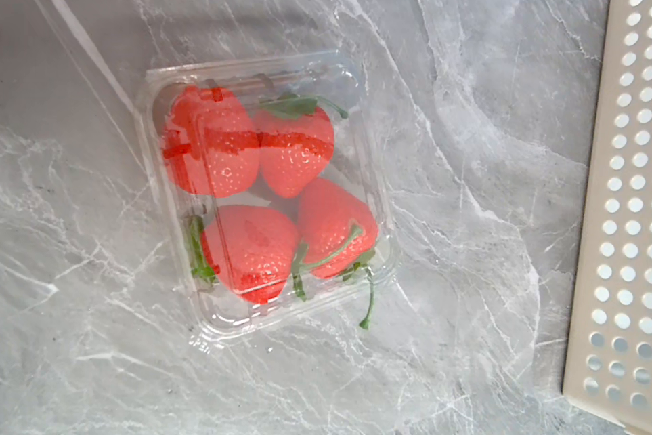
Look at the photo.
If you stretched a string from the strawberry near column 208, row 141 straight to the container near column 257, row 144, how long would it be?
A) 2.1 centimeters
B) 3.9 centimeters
A)
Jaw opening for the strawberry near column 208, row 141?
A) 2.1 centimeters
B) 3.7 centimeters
B)
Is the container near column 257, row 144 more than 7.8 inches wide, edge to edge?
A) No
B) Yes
A)
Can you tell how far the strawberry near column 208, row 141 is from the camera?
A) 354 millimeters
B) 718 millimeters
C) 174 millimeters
C)
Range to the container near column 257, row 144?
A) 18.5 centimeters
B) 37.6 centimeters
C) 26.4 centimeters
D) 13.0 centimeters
A)
